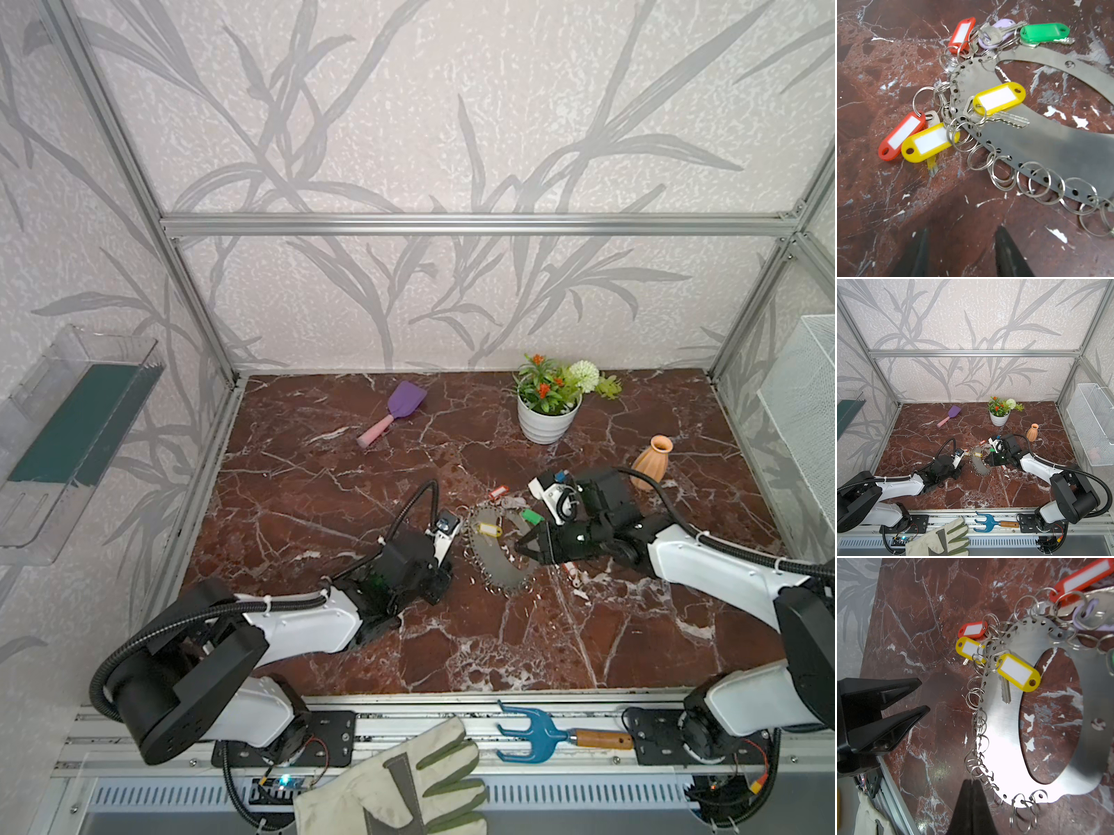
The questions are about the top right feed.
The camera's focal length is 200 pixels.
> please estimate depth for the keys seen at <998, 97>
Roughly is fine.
17 centimeters
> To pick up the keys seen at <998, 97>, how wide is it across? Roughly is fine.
2 centimeters
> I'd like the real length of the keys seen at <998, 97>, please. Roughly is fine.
5 centimeters
